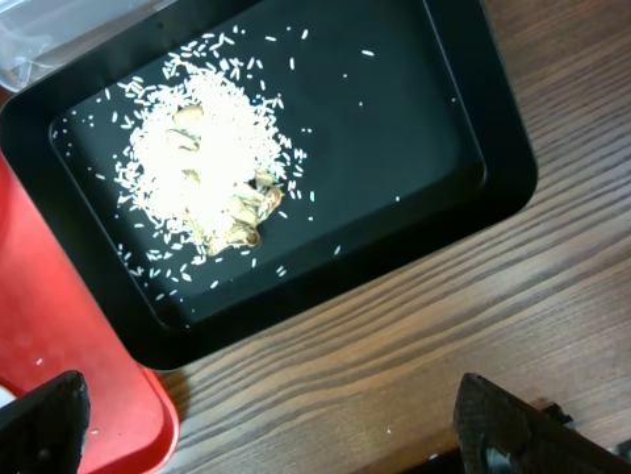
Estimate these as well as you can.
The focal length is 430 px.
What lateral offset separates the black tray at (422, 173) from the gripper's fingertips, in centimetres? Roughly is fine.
Right: 10 centimetres
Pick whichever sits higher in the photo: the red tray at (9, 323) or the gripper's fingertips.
The red tray at (9, 323)
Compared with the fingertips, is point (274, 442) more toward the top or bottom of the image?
Bottom
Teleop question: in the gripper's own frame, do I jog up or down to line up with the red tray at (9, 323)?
Down
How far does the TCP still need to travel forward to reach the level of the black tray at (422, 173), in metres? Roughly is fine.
0.20 metres
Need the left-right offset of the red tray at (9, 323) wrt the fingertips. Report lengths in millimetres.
Left: 189 millimetres
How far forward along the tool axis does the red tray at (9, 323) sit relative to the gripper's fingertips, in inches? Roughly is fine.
7 inches
